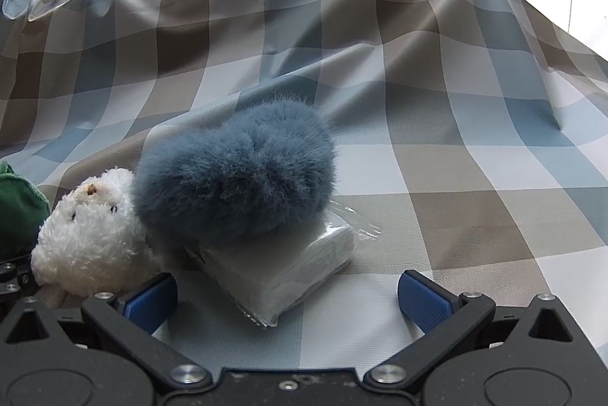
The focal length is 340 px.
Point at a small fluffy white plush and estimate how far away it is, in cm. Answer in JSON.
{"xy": [91, 247], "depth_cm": 13.0}
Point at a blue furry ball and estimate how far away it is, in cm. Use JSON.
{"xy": [254, 174], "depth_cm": 11.9}
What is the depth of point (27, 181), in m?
0.14
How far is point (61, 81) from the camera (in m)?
0.35
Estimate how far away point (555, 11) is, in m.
2.00
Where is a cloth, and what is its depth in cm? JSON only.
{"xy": [493, 145], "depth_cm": 24.0}
